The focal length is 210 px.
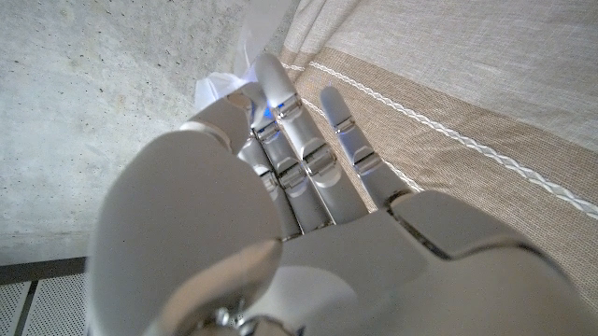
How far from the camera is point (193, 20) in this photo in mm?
655

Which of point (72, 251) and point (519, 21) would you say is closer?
point (519, 21)

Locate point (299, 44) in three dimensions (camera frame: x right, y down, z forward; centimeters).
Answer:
(1.8, -42.7, 74.8)

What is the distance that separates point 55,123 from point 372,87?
3.110 ft

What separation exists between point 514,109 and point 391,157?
0.644 feet

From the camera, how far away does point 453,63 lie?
0.389 meters

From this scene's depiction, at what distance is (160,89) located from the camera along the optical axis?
0.726 m

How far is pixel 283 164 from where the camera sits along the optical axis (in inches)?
4.37

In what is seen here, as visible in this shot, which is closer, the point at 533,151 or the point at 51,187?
the point at 533,151

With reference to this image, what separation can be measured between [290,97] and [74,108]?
0.883 metres

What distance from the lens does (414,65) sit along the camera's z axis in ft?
1.450

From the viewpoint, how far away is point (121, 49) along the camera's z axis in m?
0.616

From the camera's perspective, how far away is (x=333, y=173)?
104mm

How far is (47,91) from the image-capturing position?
597 mm

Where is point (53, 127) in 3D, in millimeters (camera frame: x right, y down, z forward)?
(-755, -132, 651)

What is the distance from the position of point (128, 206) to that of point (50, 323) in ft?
4.181

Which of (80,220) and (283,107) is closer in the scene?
(283,107)

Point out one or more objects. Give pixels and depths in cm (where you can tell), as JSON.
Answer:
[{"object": "beige curtain", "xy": [467, 85], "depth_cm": 37.0}, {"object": "pale crinkly scrap", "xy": [225, 89]}]
